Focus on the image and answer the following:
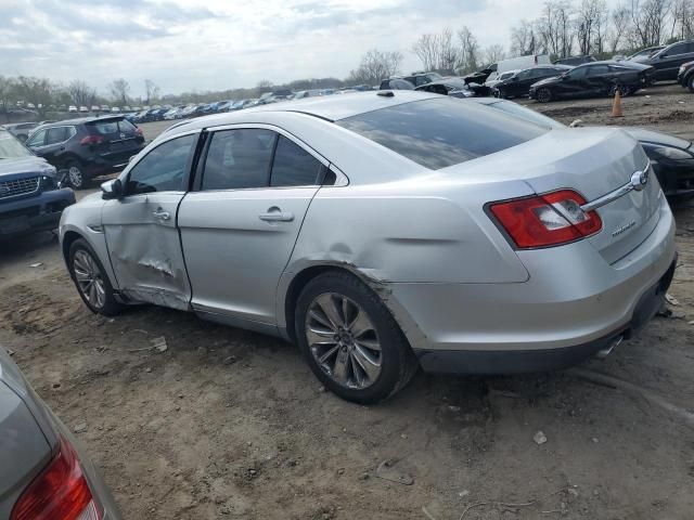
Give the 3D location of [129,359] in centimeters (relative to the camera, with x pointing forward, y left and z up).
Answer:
(439, 162, -74)

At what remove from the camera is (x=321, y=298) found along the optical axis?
3.15 meters

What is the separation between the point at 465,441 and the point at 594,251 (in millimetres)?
1113

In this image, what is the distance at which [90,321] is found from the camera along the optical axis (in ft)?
17.4

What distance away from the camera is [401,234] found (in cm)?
269

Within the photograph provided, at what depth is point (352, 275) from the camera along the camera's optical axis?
2.96 metres

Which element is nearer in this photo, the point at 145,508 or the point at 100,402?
the point at 145,508

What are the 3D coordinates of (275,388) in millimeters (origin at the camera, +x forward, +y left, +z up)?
(3639, 439, -794)

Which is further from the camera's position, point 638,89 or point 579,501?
point 638,89

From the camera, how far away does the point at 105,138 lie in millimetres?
14430

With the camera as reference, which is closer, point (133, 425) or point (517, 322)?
point (517, 322)

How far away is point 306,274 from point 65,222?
3.02 metres

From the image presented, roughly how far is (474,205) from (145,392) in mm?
2542

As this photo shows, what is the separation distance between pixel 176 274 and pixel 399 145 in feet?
6.26

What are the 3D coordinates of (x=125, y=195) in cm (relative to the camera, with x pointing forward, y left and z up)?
(446, 168, 49)

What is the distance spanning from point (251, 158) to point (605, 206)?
2.03m

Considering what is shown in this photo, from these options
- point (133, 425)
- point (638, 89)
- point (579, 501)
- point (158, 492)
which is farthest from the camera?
point (638, 89)

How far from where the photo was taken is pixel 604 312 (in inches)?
98.4

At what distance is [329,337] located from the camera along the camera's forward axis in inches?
126

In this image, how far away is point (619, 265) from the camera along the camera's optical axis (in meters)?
2.58

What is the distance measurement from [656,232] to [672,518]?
1357 mm

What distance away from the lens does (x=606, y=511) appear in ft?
7.72

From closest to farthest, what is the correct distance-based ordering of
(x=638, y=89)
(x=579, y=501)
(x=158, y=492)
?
(x=579, y=501), (x=158, y=492), (x=638, y=89)
